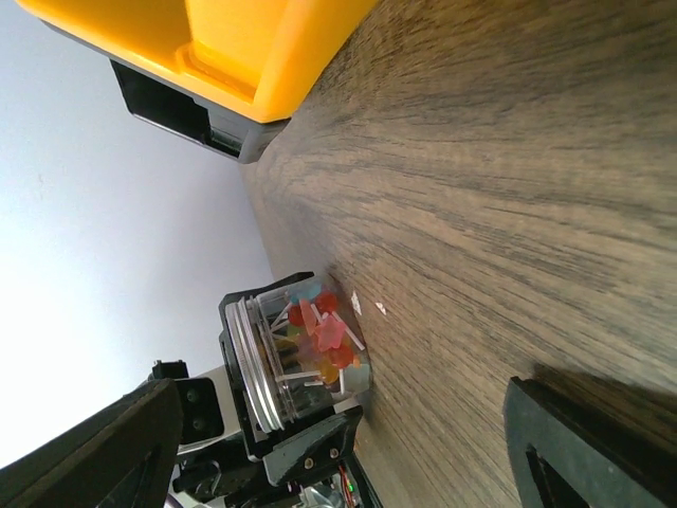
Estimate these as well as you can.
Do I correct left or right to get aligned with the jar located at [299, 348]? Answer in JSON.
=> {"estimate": "left"}
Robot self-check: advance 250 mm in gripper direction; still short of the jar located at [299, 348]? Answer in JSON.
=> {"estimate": false}
